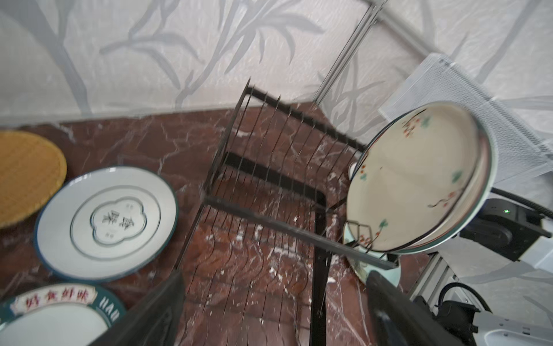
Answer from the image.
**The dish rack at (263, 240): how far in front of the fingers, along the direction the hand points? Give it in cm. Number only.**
27.9

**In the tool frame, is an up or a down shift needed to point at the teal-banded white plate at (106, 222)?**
down

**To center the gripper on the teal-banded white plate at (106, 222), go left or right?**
left

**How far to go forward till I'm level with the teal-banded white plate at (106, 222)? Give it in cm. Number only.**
21.4

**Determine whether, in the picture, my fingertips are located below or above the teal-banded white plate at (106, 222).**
below

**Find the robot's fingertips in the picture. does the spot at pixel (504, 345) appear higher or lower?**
lower

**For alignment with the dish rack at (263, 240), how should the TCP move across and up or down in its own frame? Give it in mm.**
left 26 / down 255

